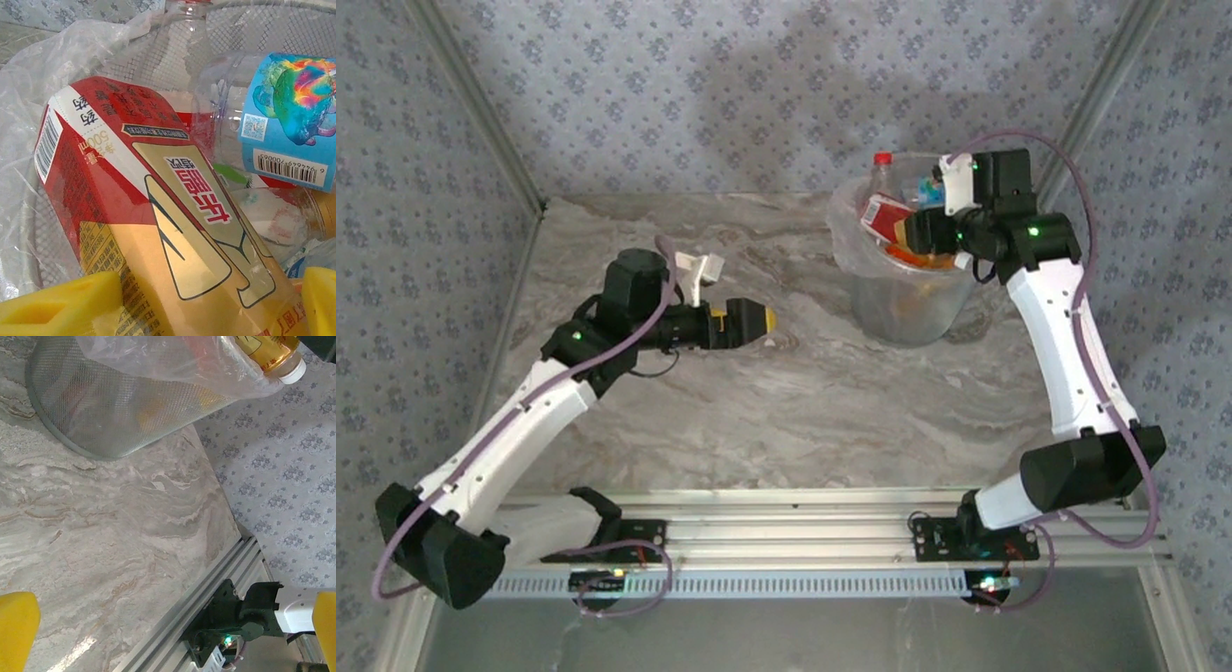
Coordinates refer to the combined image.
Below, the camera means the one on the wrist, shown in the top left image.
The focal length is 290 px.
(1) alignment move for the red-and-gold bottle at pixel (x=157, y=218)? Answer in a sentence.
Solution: The move is 18 mm left and 19 mm up.
